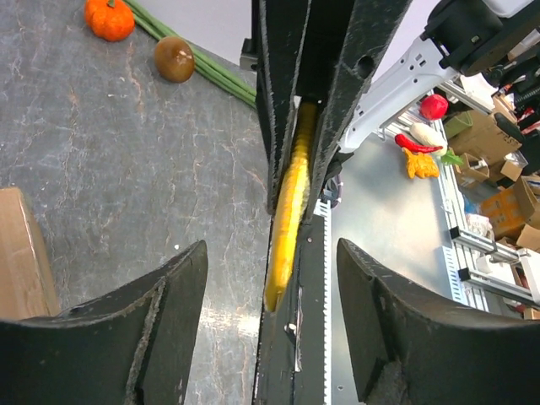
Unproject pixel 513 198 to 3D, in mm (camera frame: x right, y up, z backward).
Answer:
(1688, 32, -2320)

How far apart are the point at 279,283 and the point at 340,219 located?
0.573 metres

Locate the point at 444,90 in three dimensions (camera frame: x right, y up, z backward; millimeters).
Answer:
(667, 444, -1295)

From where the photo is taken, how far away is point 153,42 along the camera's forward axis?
0.658m

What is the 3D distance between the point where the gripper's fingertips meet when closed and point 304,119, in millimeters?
66

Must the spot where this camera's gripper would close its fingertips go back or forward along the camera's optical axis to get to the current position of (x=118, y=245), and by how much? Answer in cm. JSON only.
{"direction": "forward", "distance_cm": 30.8}

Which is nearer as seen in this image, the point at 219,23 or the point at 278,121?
the point at 278,121

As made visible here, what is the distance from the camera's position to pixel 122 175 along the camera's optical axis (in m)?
0.505

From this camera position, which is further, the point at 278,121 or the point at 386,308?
the point at 278,121

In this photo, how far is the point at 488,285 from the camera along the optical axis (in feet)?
2.592

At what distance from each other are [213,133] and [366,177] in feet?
1.251

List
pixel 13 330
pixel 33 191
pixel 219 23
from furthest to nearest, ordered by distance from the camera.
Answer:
1. pixel 219 23
2. pixel 33 191
3. pixel 13 330

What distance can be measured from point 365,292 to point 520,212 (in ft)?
8.800

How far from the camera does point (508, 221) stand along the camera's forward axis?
225.5cm

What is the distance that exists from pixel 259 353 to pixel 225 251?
0.528ft

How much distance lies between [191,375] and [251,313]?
42.8 cm

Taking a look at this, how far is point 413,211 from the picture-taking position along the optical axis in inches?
32.43

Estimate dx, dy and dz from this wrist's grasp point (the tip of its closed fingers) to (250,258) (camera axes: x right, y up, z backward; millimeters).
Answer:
(-39, -72, -397)

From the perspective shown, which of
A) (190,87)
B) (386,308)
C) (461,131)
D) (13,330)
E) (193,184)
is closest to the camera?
(13,330)

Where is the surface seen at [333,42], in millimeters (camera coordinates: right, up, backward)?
(27, 74, -152)

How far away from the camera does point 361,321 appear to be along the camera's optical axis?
81 millimetres

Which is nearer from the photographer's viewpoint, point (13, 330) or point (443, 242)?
point (13, 330)

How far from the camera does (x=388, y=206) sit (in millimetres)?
783

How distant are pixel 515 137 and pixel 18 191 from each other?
9.982 feet

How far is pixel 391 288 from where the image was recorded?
3.49 inches

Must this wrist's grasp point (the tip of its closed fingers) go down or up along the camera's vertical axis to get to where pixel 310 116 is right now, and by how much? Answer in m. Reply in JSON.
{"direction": "up", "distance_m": 0.063}

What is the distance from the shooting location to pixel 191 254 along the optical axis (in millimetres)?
119
